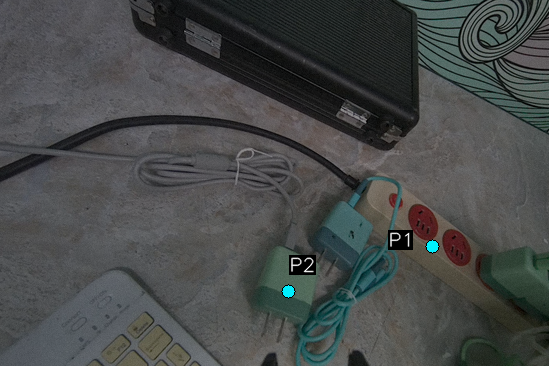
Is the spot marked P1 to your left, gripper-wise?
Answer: no
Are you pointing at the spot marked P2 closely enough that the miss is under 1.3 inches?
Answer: no
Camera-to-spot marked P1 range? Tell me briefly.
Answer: The spot marked P1 sits about 10.6 inches away.
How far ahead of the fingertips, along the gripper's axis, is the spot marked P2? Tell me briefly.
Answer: About 3.5 inches.
